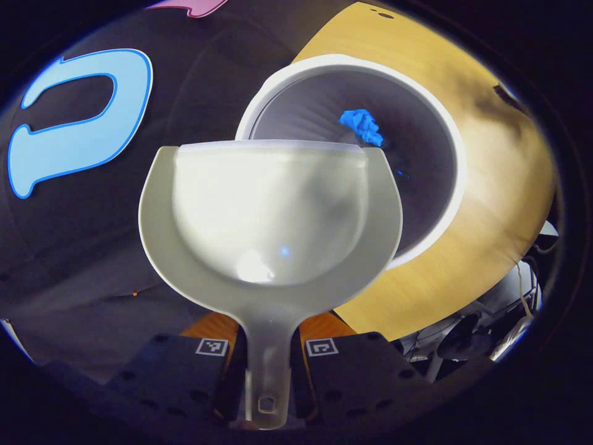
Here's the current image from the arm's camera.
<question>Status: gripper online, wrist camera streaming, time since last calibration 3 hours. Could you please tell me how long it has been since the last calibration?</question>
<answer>It has been 3 hours since the last calibration.</answer>
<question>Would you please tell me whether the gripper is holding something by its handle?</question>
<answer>Yes, it is.</answer>
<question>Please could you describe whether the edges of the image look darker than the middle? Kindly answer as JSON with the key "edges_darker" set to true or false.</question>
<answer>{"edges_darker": true}</answer>
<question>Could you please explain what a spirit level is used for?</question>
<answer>A spirit level is used to check whether a surface is perfectly horizontal or vertical.</answer>
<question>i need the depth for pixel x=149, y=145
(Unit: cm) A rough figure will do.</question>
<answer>25 cm</answer>
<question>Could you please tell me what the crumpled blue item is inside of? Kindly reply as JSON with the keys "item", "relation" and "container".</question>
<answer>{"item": "crumpled blue item", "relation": "in", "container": "round white-rimmed bin"}</answer>
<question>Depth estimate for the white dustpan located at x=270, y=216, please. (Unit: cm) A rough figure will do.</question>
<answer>15 cm</answer>
